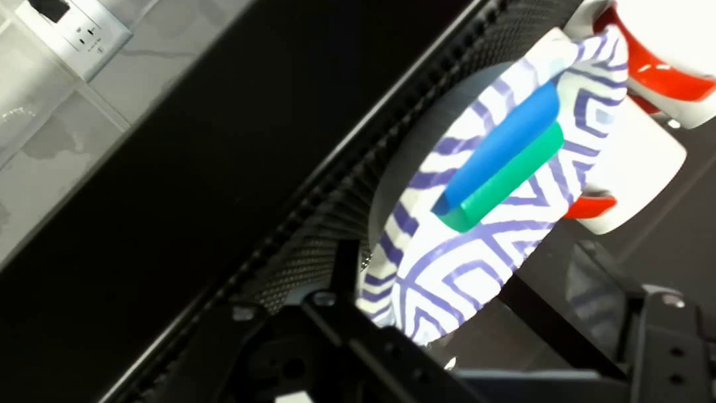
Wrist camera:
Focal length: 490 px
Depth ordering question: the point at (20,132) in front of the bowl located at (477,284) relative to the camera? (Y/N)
N
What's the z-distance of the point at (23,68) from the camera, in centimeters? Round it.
~52 centimeters
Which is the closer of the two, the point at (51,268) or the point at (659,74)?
the point at (51,268)
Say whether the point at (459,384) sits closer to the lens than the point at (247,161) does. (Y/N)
Y
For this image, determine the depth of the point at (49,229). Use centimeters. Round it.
~14 centimeters
